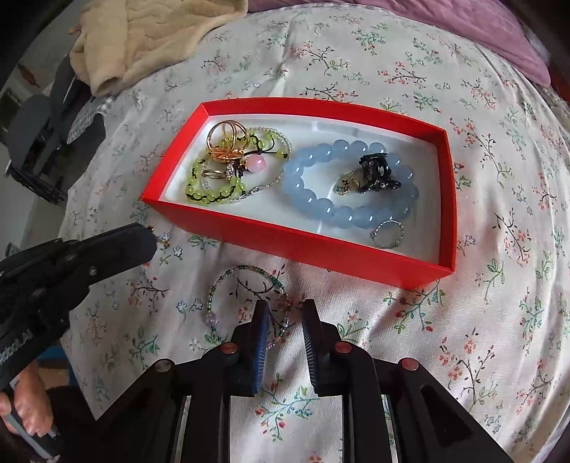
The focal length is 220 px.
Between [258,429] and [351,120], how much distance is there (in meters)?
0.216

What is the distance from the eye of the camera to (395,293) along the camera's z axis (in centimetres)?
12.8

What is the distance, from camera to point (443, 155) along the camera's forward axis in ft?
0.317

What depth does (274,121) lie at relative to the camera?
13.6 centimetres

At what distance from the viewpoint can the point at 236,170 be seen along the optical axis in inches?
5.00

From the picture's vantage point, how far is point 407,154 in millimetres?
111

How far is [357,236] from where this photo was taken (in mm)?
107

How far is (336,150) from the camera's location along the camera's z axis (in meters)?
0.119

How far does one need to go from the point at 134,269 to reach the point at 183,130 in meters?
0.131

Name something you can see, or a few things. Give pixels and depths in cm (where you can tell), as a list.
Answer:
- small silver ring [386, 233]
- green bead bracelet [213, 198]
- pink bead [258, 164]: 12.8 cm
- floral bedspread [463, 320]: 10.6 cm
- beige blanket [142, 36]
- blue bead bracelet [303, 177]

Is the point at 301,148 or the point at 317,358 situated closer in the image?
the point at 317,358

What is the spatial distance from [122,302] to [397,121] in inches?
10.55

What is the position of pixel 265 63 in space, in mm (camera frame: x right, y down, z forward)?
(-27, -253, 216)

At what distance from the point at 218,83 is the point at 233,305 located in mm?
277

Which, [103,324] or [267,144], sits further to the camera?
[103,324]

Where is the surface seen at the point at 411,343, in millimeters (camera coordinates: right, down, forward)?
(79, 59, 114)

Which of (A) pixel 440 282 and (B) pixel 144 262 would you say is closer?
(B) pixel 144 262

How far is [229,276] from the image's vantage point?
6.07 inches
